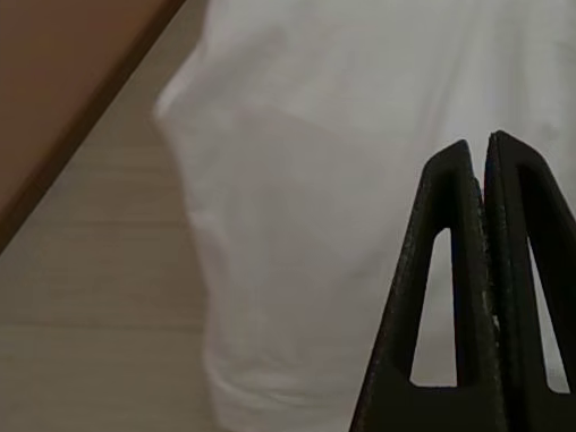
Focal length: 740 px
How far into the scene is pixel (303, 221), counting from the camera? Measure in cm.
About 53.4 cm from the camera.
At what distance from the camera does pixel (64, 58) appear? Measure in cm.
About 135.7 cm.
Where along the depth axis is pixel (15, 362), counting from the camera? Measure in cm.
About 102.7 cm.
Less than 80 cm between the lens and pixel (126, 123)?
no
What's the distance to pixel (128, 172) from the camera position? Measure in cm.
Its depth is about 128.9 cm.
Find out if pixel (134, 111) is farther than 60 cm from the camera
yes
